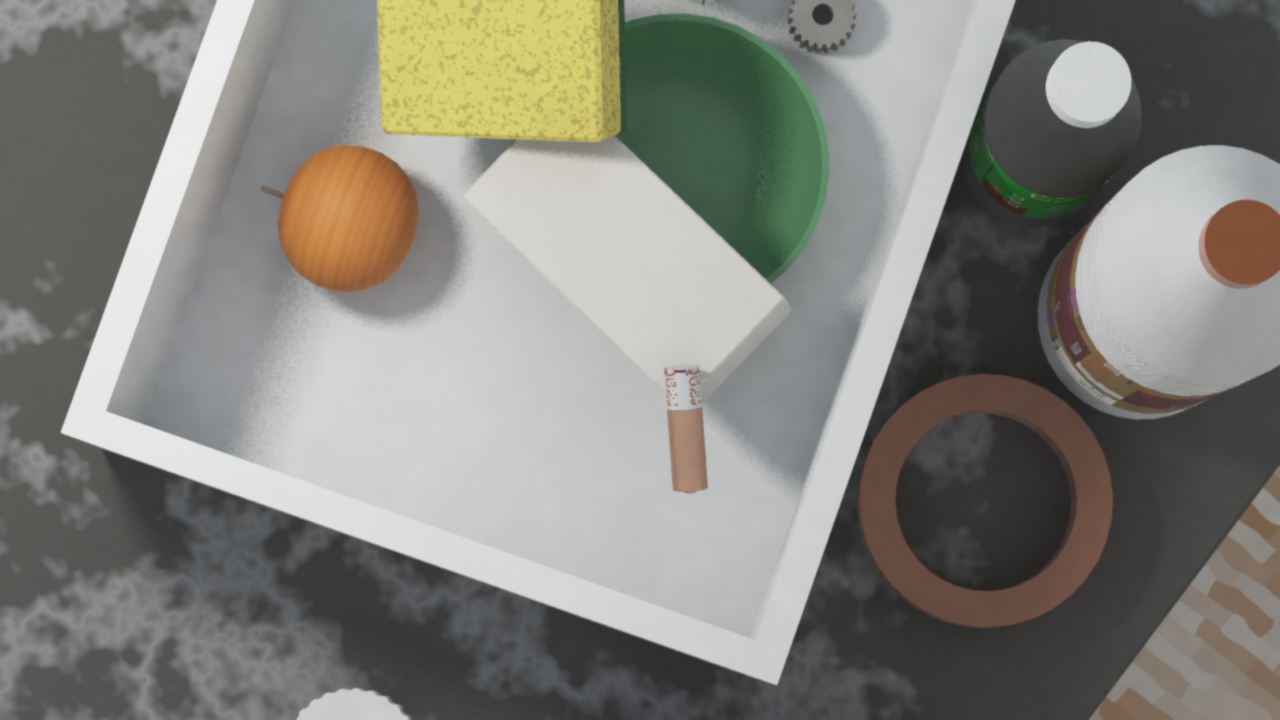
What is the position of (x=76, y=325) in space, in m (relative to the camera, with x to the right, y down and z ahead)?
(-0.240, -0.015, 1.743)

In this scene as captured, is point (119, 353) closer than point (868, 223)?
Yes

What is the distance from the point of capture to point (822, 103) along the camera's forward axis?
1746 mm

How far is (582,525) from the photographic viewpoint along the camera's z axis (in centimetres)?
173.3

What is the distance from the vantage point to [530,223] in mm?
1667

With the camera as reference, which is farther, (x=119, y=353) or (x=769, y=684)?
(x=769, y=684)

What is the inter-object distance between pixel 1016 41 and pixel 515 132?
238 millimetres

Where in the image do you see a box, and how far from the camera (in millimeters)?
[629, 255], 1660 millimeters

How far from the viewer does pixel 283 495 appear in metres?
1.618

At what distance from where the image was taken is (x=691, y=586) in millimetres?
1731

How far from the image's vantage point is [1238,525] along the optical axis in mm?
2468

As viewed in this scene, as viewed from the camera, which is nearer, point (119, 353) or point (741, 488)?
point (119, 353)

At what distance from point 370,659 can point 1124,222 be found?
413 mm

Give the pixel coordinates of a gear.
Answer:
(818,32)

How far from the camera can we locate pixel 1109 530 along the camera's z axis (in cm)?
173.6

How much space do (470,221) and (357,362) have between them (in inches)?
3.03

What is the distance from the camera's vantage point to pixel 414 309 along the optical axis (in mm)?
1740

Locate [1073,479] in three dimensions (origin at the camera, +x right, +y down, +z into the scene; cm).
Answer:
(18.2, 5.0, 171.6)

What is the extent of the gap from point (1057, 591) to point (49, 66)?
483 mm
